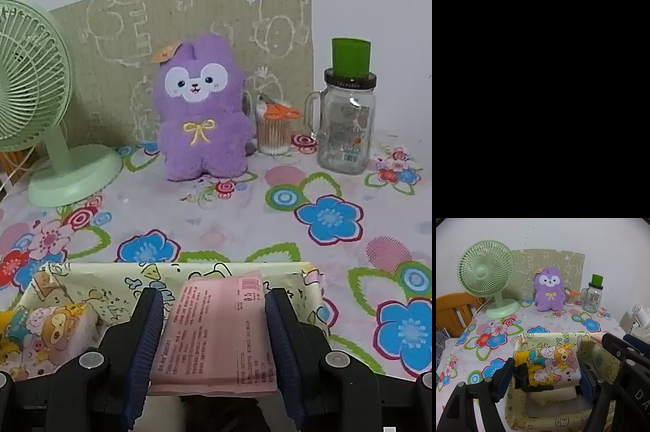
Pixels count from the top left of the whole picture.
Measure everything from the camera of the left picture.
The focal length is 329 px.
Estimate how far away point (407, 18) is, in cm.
40.3
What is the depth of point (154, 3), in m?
0.437
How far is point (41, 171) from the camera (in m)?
0.516
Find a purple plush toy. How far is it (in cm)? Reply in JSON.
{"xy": [200, 112], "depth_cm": 42.8}
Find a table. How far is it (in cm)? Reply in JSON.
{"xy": [419, 234], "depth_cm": 32.8}
